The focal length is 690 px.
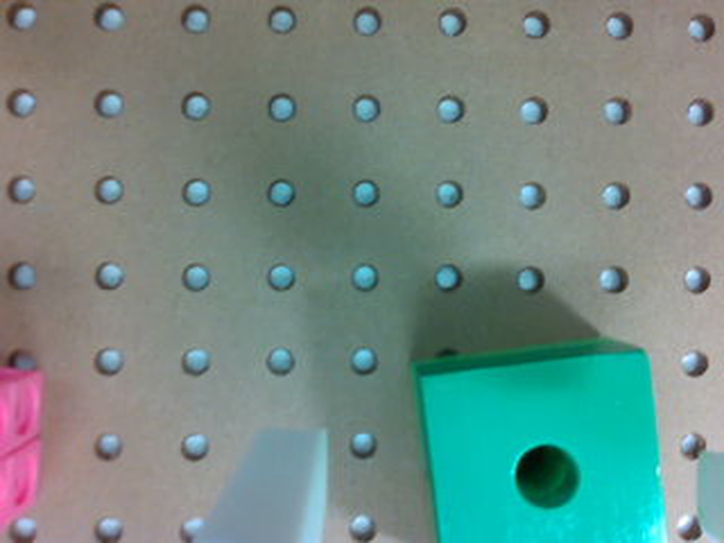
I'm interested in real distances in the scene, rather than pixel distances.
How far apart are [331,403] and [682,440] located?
10.8 centimetres

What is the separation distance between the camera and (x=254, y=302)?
209 mm

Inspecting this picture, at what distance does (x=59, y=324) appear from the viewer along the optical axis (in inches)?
8.16

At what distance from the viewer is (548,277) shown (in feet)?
0.695

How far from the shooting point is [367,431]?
0.211 m

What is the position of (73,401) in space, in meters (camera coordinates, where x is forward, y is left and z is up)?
(0.208, 0.086, -0.039)

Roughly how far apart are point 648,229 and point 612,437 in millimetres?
67

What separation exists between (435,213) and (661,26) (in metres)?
0.089

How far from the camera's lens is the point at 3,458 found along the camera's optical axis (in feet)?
0.609

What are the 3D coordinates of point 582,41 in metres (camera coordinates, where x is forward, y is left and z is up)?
(0.211, -0.066, 0.069)

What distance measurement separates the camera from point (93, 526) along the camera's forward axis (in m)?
0.209

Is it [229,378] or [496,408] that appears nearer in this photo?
[496,408]

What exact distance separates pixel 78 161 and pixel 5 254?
3.5cm

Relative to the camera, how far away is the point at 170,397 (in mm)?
209

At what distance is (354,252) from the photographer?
210 millimetres
